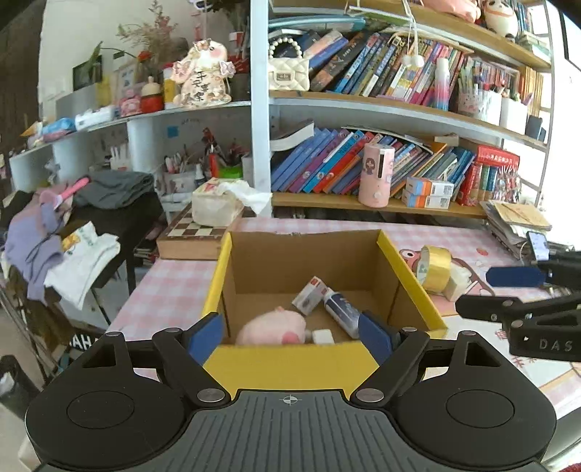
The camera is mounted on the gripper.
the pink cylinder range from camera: 652 mm
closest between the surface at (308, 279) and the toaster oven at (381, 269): Not in frame
